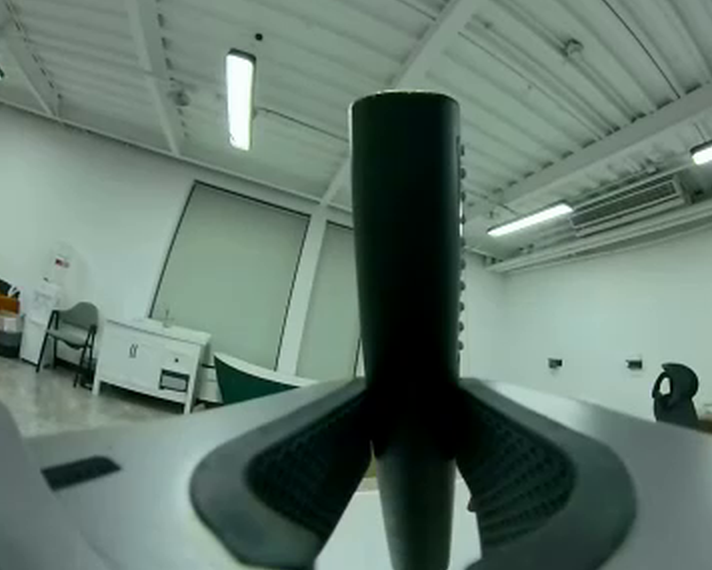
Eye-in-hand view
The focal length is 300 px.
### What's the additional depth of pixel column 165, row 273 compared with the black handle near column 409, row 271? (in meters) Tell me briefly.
Estimated 3.23 m.

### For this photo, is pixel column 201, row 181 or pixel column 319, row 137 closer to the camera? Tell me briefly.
Pixel column 319, row 137 is closest.

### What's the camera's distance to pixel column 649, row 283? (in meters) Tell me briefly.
Close to 2.39 m.

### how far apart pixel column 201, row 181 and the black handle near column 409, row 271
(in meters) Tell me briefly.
I'd say 4.11 m.

